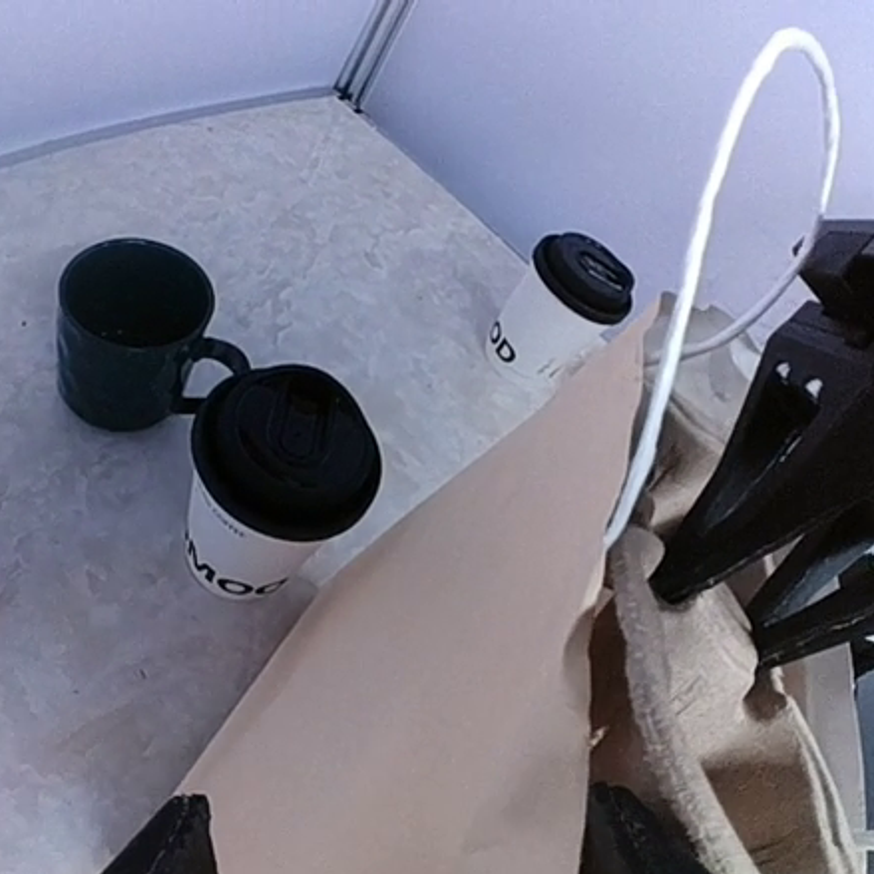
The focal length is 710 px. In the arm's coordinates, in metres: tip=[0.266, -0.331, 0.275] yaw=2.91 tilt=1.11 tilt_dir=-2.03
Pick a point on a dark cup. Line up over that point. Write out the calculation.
Dark cup: pixel (134, 297)
Where the gripper would land: (175, 872)
Gap right in the image ≈ -0.075 m
Gap up in the image ≈ 0.311 m
Image right, in the arm's axes = (cos(yaw), sin(yaw)) = (cos(2.91), sin(2.91)) = (-0.973, 0.230)
Image up, in the arm's axes = (-sin(yaw), cos(yaw)) = (-0.230, -0.973)
Move = gap right × image right + gap up × image up = -0.075 × (-0.973, 0.230) + 0.311 × (-0.230, -0.973) = (0.001, -0.320) m
Goal = tip + move = (0.266, -0.331) + (0.001, -0.320) = (0.267, -0.651) m
Length of the move = √(0.001² + (-0.320)²) = 0.320 m
Lined up already (within 0.02 m)? 0.320 ≥ 0.02, so no
